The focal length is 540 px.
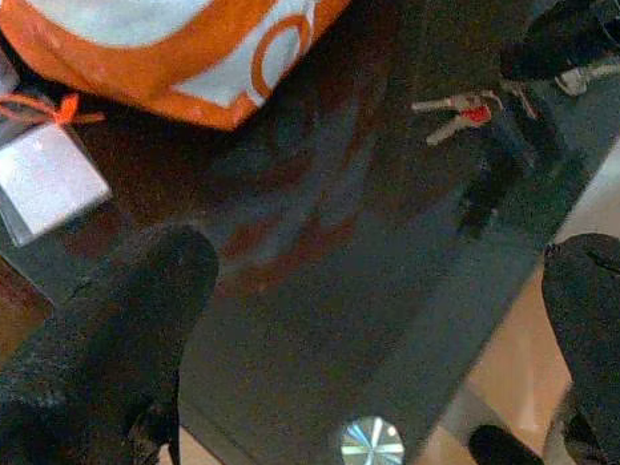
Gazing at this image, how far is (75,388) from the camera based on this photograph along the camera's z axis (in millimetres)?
61

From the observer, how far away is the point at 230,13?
0.966 feet

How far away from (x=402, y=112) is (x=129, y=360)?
0.321m

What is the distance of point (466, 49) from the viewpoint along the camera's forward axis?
0.391m

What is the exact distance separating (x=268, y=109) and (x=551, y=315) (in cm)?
29.9

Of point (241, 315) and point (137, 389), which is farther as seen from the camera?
point (241, 315)

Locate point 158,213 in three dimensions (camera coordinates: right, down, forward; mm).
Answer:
(-92, -12, 333)

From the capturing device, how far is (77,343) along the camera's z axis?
0.065 metres

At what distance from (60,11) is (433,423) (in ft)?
0.891

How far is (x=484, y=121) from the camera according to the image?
351mm

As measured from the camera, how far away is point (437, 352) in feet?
0.927

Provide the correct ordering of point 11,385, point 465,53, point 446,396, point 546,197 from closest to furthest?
point 11,385, point 446,396, point 546,197, point 465,53

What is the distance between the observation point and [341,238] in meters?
0.319

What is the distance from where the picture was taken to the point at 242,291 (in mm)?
306

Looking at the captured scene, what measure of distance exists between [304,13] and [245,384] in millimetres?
224

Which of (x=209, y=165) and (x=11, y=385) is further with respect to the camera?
(x=209, y=165)

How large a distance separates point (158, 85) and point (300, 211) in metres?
0.109

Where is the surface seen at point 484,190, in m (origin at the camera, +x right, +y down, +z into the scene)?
(0.107, -0.025, 0.330)

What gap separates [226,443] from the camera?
267 millimetres

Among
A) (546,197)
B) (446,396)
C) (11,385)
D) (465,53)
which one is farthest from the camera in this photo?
(465,53)

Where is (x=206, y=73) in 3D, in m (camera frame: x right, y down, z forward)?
(-0.060, -0.092, 0.313)

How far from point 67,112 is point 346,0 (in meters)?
0.204

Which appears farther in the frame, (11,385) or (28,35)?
(28,35)
